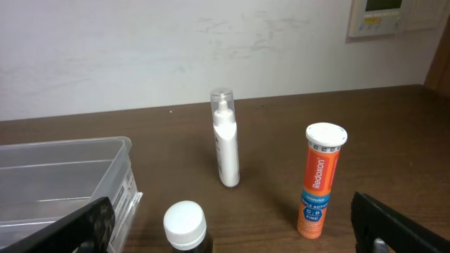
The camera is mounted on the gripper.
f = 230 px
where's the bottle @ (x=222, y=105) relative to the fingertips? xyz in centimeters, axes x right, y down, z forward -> (0.0, -6.1, 20.1)
